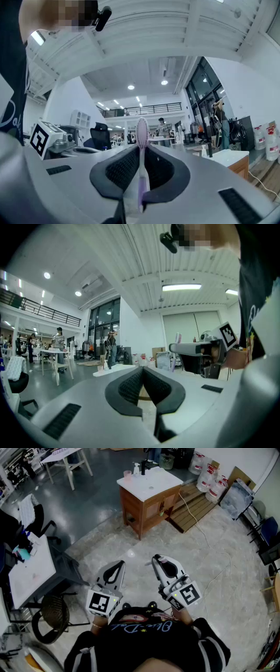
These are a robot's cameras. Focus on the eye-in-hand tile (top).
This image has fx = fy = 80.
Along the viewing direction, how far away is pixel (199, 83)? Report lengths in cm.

407.0 centimeters

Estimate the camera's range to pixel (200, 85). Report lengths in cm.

408.3 centimeters

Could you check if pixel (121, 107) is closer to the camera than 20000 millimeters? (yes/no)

yes

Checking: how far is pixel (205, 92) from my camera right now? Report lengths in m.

3.718 meters

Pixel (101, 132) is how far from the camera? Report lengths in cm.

158.5 centimeters

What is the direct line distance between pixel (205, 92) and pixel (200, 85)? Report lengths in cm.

64.3 centimeters

